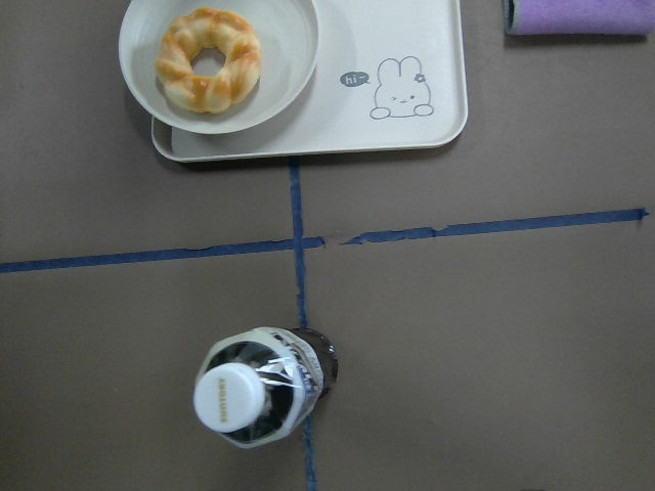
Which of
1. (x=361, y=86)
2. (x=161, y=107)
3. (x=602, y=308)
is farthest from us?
(x=361, y=86)

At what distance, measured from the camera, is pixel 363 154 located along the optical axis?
0.444 meters

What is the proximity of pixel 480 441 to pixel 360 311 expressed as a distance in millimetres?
144

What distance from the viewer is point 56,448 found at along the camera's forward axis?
0.424 meters

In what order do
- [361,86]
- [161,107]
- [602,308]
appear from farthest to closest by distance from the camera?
[361,86] → [161,107] → [602,308]

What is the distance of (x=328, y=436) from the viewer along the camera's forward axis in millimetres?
402

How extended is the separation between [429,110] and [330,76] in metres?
0.101

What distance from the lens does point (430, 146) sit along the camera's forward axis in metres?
0.428

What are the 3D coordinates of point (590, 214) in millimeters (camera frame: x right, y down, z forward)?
(228, -26, 414)

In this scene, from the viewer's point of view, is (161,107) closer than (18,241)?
Yes

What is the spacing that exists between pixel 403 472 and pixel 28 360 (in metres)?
0.356

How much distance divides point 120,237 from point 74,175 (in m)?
0.084

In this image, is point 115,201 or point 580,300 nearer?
point 580,300

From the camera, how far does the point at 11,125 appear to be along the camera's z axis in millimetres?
488

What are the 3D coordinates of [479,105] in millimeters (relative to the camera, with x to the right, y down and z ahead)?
(140, -129, 440)

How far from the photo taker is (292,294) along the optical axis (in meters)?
0.427

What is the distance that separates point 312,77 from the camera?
0.457 m

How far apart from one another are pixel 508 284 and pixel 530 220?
0.201ft

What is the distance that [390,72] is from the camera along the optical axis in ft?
1.490

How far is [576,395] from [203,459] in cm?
31.9

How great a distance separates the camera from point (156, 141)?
466mm

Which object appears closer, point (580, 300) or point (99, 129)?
point (580, 300)

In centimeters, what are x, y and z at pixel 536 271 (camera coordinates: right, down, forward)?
(18.0, 2.4, 41.0)
